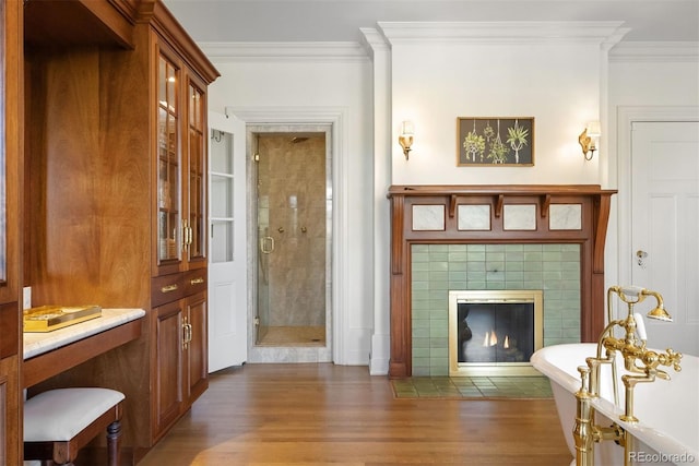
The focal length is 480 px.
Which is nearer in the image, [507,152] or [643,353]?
[643,353]

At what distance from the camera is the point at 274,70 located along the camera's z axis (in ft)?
13.8

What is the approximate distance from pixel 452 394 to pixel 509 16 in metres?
2.85

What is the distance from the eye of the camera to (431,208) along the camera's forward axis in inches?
148

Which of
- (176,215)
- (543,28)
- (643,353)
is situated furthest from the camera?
(543,28)

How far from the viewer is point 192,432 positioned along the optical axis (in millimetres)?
2703

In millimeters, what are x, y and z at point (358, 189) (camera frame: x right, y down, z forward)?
(81, -381, 4188)

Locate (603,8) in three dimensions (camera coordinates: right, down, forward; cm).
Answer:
(188, -167, 355)

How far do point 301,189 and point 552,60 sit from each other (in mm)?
3023

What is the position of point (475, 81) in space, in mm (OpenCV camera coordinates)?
(1018, -1225, 3871)

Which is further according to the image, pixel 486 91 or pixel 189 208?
pixel 486 91

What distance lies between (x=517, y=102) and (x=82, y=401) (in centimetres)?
355

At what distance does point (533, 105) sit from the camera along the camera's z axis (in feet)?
12.7

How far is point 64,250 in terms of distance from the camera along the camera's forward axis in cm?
224

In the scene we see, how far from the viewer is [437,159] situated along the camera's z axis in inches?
152

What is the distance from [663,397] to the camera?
2156 mm

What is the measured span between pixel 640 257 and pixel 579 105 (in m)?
1.47

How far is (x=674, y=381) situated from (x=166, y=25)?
2.92 m

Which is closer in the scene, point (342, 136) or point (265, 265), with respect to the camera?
point (342, 136)

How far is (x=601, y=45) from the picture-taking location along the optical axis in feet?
12.8

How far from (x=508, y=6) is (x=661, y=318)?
279cm

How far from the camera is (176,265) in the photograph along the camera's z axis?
257 centimetres

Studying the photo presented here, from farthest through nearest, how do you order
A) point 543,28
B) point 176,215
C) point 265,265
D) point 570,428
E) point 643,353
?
point 265,265 > point 543,28 > point 176,215 > point 570,428 > point 643,353
